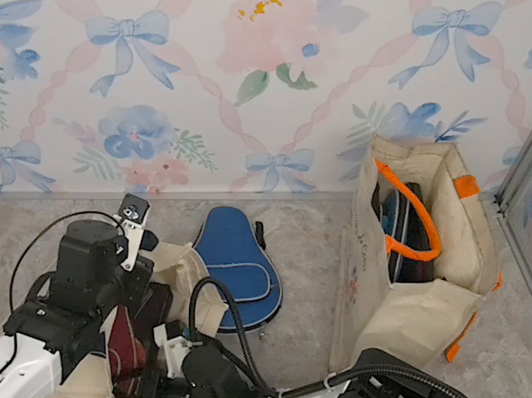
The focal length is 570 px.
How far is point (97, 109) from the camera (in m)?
1.09
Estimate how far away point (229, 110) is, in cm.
110.4
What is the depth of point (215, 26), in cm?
97.9
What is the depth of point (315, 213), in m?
1.21
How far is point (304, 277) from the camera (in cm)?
110.2
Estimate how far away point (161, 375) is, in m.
0.83
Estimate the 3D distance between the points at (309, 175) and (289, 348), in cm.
41.5
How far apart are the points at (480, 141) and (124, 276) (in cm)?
81.9
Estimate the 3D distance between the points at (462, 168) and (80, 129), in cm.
70.9
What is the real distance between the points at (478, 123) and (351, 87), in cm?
27.7
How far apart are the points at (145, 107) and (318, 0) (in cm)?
36.4
